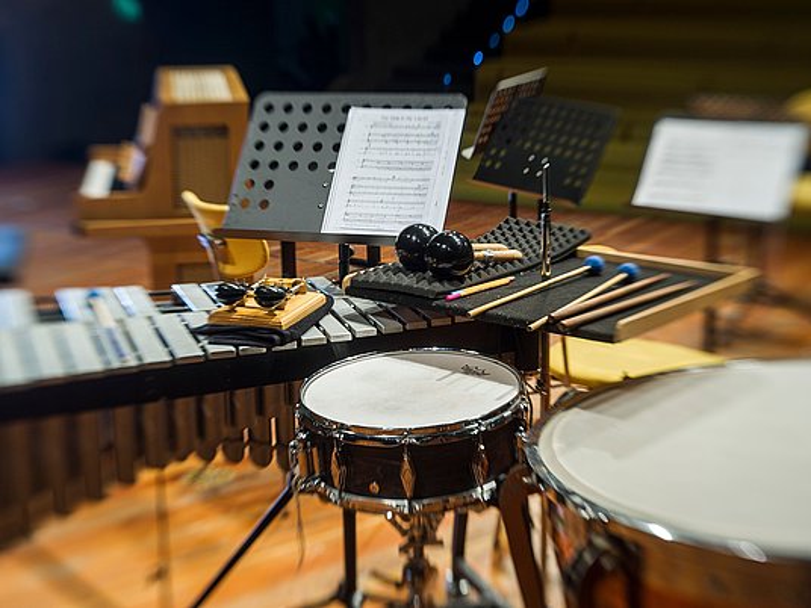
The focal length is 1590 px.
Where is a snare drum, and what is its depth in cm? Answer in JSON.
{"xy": [410, 428], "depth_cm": 242.2}
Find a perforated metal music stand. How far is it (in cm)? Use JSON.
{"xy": [303, 162], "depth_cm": 295.1}
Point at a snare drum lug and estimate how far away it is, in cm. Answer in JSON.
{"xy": [480, 463], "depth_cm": 247.0}
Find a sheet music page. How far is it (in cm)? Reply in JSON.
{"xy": [394, 170], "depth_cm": 289.7}
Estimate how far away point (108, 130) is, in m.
2.074
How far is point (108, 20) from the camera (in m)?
2.073
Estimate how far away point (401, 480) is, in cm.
244.2
